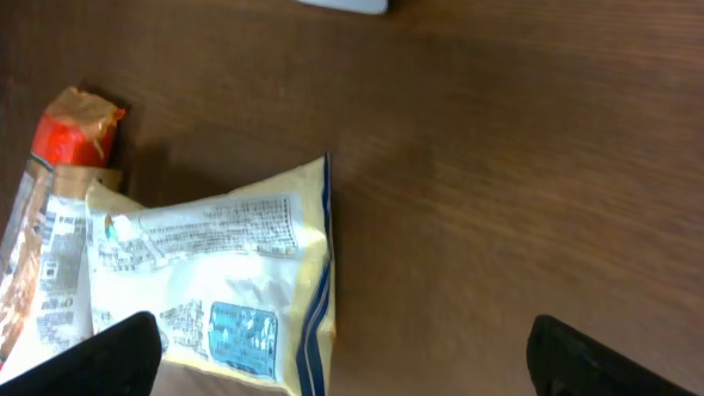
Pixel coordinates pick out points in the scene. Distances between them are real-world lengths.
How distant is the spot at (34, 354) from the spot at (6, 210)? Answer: About 22.0 cm.
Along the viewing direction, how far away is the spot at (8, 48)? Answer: About 47.5 cm.
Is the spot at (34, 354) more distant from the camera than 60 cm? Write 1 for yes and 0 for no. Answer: 0
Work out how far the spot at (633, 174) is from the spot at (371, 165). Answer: About 12.9 cm.
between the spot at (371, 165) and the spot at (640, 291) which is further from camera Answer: The spot at (371, 165).
